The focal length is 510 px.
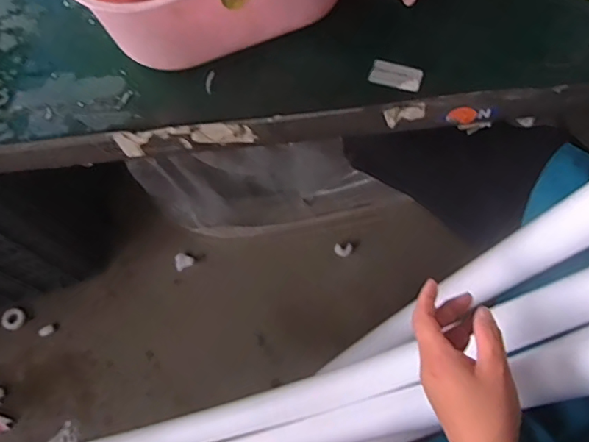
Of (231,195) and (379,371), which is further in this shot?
(231,195)

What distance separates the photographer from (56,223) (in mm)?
1094

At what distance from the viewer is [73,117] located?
1.491 feet

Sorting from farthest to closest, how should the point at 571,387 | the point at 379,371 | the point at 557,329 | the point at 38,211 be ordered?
1. the point at 38,211
2. the point at 379,371
3. the point at 557,329
4. the point at 571,387

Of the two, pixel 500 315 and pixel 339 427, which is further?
pixel 339 427

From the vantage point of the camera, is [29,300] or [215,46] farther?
[29,300]

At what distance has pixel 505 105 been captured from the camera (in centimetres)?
46.0

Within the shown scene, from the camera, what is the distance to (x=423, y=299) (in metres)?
0.422

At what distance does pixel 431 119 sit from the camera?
48.0cm

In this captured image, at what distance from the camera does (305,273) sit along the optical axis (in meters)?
1.123

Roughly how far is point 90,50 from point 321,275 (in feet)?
2.438

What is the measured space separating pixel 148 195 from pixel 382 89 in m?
0.814

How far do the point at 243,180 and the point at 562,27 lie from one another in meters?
0.751

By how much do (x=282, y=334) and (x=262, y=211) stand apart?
265 millimetres

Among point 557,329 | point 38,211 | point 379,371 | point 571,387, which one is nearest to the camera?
point 571,387

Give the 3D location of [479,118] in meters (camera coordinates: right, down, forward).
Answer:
(0.183, -0.102, 0.480)

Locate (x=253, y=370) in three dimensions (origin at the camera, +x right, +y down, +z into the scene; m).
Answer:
(-0.078, 0.293, 1.033)

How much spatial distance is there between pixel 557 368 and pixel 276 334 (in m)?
0.708

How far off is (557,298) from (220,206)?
758 mm

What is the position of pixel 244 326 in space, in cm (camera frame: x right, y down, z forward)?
(-10.0, 21.6, 107.8)

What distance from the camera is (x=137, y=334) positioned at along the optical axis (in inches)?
43.69

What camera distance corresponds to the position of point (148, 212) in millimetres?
1157

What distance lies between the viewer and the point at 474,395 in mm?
360
